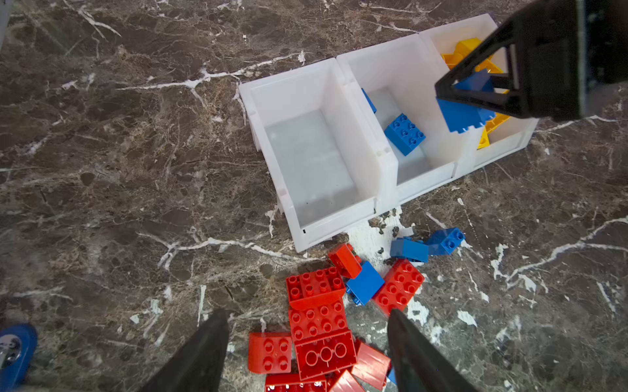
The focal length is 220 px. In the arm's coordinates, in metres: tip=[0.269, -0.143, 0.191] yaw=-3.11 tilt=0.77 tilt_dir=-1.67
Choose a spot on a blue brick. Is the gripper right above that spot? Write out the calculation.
Blue brick: at (409, 249)
Spot straight below the gripper: (289, 287)
Gap right in the image: about 0.141 m
Gap up in the image: about 0.038 m
Image right, in the arm's axes = (cos(yaw), sin(yaw)) = (cos(-3.11), sin(-3.11)) = (-1.000, -0.032)
Image up, in the arm's axes = (-sin(yaw), cos(yaw)) = (0.032, -1.000)
Move = gap right * image right + gap up * image up = 0.141 * (-1.000, -0.032) + 0.038 * (0.032, -1.000) = (-0.140, -0.043) m
New position = tip + move = (0.269, -0.143) + (-0.140, -0.043) = (0.129, -0.186) m
Length of the move = sqrt((-0.140)^2 + (-0.043)^2) = 0.146 m
Lined up (within 0.02 m)? 0.146 >= 0.02, so no
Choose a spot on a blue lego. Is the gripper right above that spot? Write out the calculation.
Blue lego: at (402, 132)
Spot straight below the gripper: (289, 287)
Gap right in the image: about 0.155 m
Gap up in the image: about 0.188 m
Image right, in the arm's axes = (cos(yaw), sin(yaw)) = (cos(-3.11), sin(-3.11)) = (-1.000, -0.032)
Image up, in the arm's axes = (-sin(yaw), cos(yaw)) = (0.032, -1.000)
Move = gap right * image right + gap up * image up = 0.155 * (-1.000, -0.032) + 0.188 * (0.032, -1.000) = (-0.149, -0.193) m
New position = tip + move = (0.269, -0.143) + (-0.149, -0.193) = (0.120, -0.336) m
Length of the move = sqrt((-0.149)^2 + (-0.193)^2) = 0.244 m
Lined up (within 0.02 m)? 0.244 >= 0.02, so no
